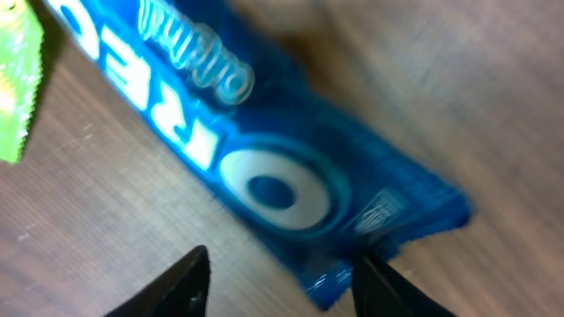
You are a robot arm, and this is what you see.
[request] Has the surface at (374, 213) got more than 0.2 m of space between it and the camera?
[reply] no
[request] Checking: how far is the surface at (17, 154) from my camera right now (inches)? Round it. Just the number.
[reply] 5
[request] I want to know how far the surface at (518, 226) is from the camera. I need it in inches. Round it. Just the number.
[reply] 4
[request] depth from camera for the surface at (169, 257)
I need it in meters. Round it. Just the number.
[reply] 0.12
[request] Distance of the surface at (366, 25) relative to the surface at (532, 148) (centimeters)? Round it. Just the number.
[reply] 7
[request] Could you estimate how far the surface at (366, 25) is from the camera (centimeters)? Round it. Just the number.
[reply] 9
